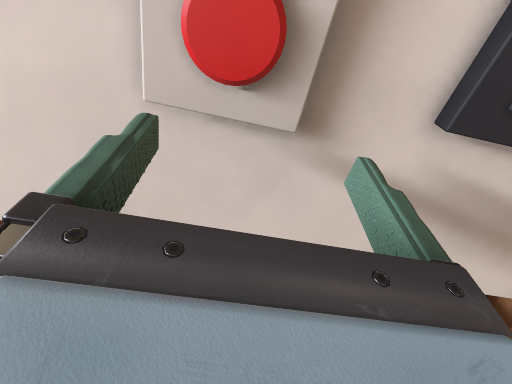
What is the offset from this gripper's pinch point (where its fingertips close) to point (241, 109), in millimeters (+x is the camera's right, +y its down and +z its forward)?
(-12, -35, 33)

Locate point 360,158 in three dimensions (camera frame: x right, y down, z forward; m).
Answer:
(0.059, -0.019, 0.150)

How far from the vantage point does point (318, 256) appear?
67 mm

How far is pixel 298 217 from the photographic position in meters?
0.266

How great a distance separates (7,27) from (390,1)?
0.245 metres

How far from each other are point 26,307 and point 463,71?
0.253 meters

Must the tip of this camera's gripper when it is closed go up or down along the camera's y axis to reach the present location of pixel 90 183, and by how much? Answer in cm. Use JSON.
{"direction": "down", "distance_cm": 2.0}

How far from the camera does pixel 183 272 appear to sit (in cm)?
5.5

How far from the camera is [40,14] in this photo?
16.8 centimetres

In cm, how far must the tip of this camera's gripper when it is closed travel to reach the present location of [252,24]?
6.9

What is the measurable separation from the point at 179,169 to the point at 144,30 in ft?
0.355

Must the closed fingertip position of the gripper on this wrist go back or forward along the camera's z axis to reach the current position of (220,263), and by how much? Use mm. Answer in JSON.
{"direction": "back", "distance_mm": 92}

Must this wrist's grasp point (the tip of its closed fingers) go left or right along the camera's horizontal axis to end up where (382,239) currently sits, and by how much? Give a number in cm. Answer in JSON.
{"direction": "right", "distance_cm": 5.4}

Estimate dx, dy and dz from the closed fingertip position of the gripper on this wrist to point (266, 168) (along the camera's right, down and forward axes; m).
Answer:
(0.007, 0.002, 0.082)

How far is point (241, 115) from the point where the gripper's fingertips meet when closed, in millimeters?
49

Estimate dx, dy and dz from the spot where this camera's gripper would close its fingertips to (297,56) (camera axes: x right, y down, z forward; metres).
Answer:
(0.024, -0.061, 0.013)

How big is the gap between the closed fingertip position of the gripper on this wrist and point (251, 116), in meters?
0.048

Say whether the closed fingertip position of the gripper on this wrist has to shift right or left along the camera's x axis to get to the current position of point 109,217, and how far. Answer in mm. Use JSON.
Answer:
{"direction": "left", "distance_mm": 36}

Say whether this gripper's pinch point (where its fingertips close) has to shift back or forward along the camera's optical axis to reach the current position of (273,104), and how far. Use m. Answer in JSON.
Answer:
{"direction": "forward", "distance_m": 0.031}

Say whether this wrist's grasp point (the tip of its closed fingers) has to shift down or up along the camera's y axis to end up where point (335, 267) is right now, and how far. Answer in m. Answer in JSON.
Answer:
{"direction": "down", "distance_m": 0.041}
